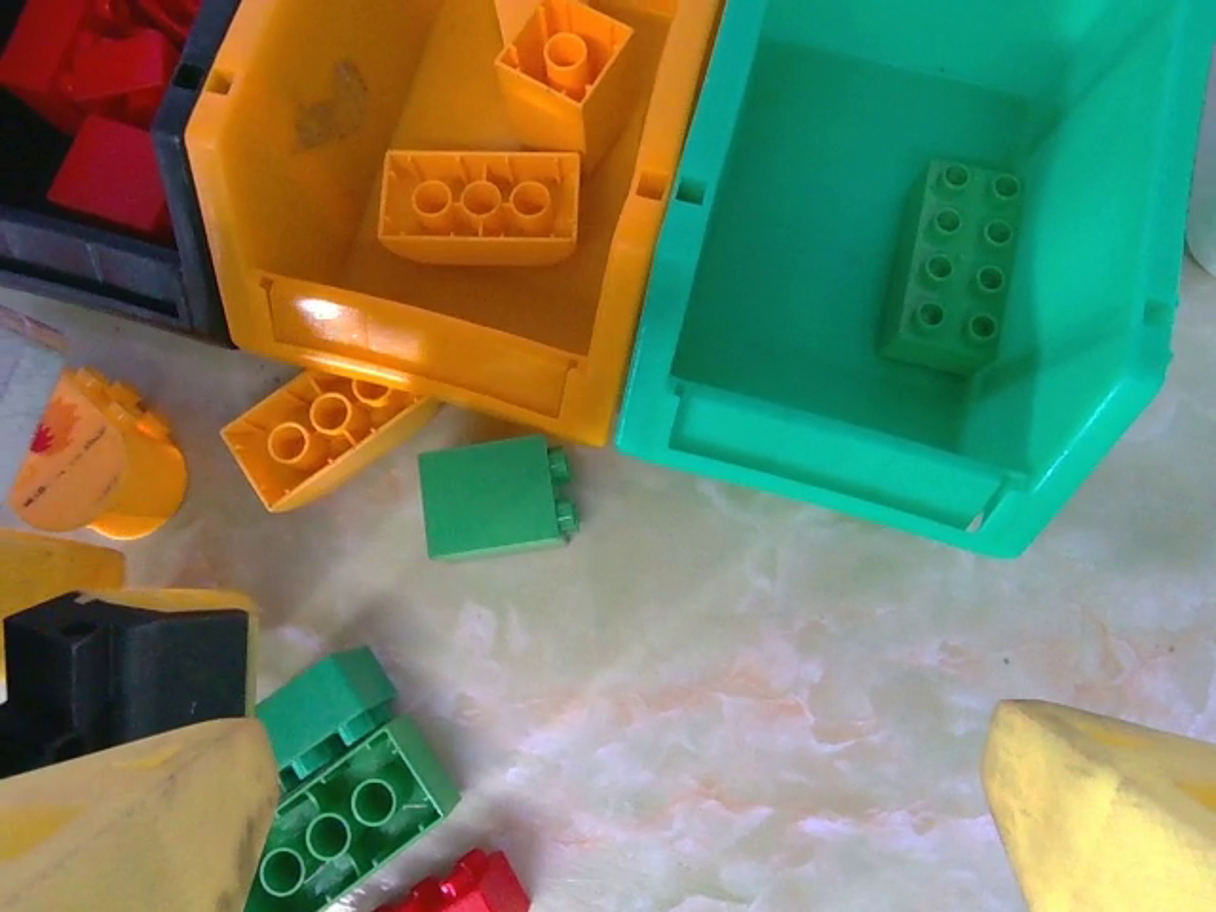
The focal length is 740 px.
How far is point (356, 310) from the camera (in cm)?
21.2
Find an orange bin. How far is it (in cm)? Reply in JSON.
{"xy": [418, 344], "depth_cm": 21.5}
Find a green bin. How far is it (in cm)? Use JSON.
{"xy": [817, 447], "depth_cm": 20.5}
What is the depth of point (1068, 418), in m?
0.19
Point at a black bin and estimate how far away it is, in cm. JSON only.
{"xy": [78, 257], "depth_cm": 22.6}
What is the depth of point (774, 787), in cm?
22.9
